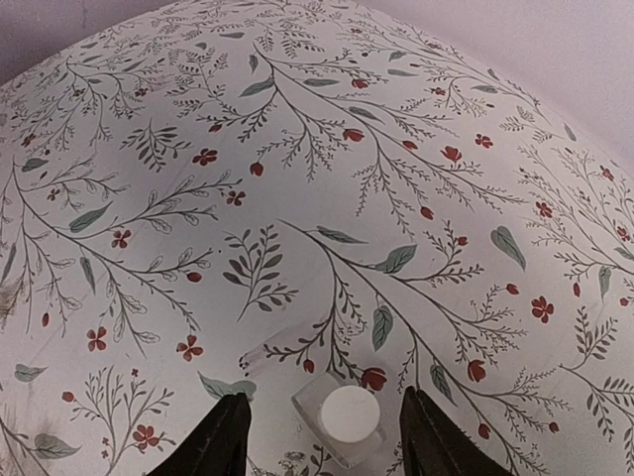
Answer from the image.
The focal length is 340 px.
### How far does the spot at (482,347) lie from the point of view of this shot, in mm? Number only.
153

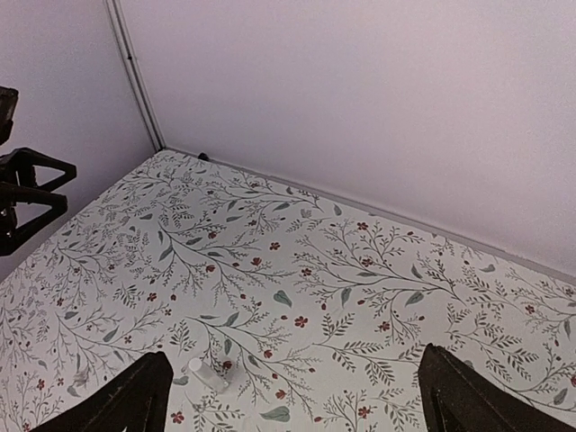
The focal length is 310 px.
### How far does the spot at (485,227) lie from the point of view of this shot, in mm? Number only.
423

